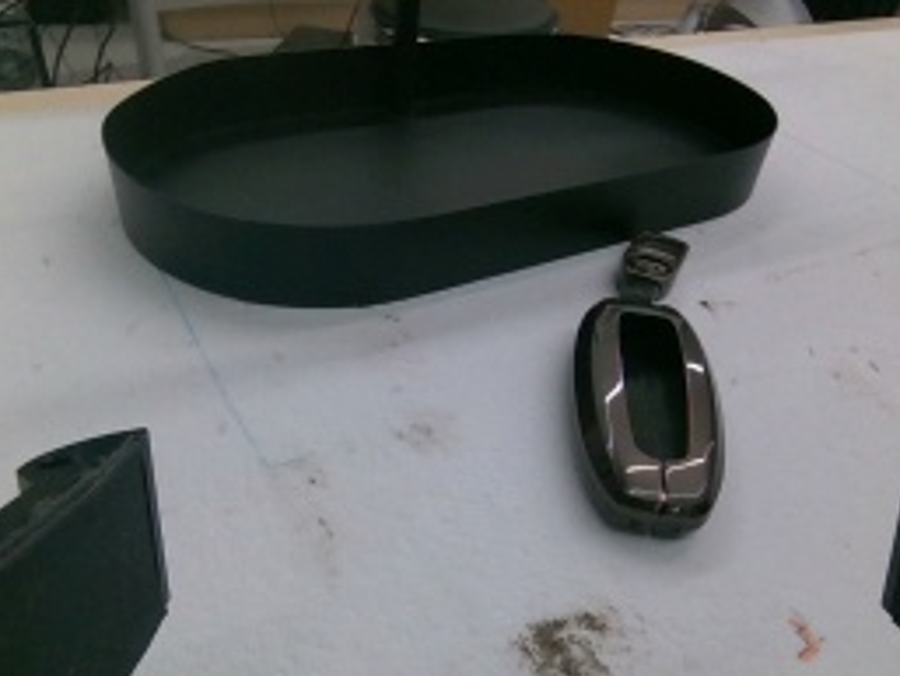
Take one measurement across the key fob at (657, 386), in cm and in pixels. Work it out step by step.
Real size ≈ 3.9 cm
Endpoints: (576, 393), (713, 382)
Size in pixels = √((713 − 576)² + (393 − 382)²) = 137 px
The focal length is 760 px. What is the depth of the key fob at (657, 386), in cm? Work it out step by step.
Distance = focal length × real size / size in pixels = 760 × 3.9 / 137 = 21.6 cm
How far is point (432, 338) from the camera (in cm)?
24.7
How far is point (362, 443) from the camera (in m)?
0.209
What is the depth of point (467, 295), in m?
0.268
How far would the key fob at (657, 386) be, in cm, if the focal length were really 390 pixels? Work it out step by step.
Distance = focal length × real size / size in pixels = 390 × 3.9 / 137 = 11.1 cm
